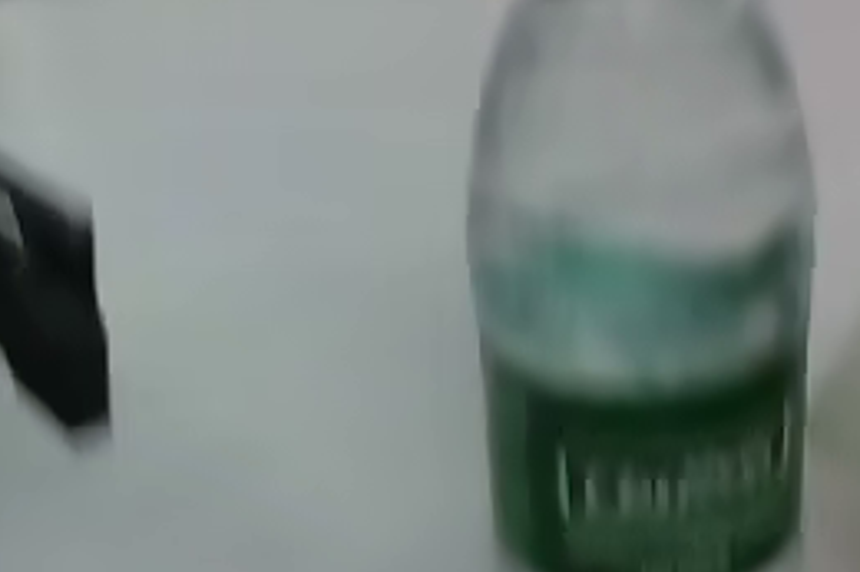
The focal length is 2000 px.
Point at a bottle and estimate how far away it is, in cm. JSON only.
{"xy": [643, 190], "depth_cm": 33.6}
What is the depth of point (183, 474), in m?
0.49
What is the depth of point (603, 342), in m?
0.35
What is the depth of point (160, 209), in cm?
60.4
